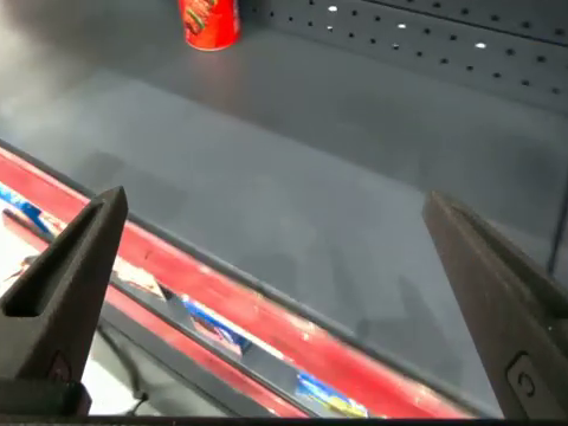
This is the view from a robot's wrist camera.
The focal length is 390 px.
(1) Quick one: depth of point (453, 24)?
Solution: approx. 38.2 cm
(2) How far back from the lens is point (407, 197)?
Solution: approx. 31.6 cm
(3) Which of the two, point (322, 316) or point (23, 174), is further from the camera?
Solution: point (23, 174)
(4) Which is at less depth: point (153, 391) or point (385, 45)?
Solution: point (385, 45)
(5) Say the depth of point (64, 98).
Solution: approx. 38.4 cm
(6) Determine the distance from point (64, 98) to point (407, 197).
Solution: approx. 35.1 cm
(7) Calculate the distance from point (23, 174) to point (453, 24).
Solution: approx. 43.6 cm
